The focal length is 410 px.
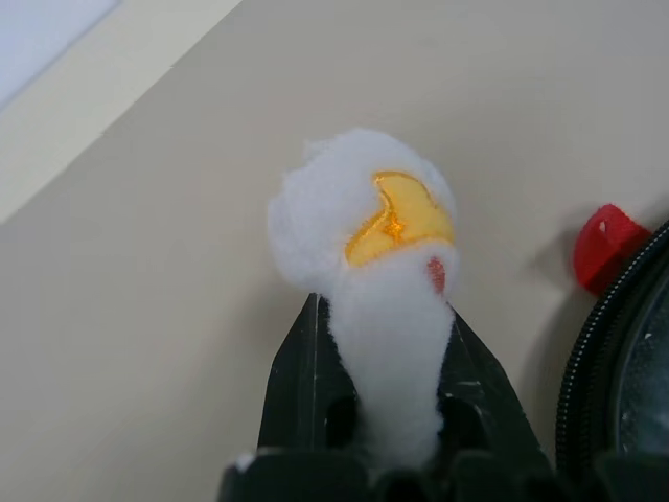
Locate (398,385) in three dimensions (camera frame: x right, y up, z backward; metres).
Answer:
(0.010, -0.021, -0.063)

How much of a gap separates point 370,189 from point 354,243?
1.1 cm

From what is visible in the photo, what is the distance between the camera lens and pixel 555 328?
0.417ft

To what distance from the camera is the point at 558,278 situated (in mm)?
134

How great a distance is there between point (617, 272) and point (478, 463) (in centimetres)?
9.6

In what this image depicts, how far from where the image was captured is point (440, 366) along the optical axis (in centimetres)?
6.5

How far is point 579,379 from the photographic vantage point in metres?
0.111

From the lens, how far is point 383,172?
0.079 metres

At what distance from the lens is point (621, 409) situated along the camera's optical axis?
104 mm

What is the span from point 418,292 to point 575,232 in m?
0.098

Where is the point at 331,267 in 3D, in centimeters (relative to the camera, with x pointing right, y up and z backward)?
(0.0, -0.3, -7.4)

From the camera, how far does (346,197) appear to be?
7.7cm

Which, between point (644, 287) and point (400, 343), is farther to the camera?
point (644, 287)

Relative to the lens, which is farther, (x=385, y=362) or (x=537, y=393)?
(x=537, y=393)

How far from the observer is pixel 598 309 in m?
0.117

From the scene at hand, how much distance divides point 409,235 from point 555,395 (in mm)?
81

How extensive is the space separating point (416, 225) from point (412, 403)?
0.029 m

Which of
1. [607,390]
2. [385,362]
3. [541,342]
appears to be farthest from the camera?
[541,342]

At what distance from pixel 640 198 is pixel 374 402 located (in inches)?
4.91

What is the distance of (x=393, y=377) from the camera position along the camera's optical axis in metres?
0.064

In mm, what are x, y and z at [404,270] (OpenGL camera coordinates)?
(11, -3, -67)

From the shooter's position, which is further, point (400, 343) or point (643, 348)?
point (643, 348)

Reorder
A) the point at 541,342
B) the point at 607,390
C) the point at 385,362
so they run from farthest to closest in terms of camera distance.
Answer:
the point at 541,342, the point at 607,390, the point at 385,362
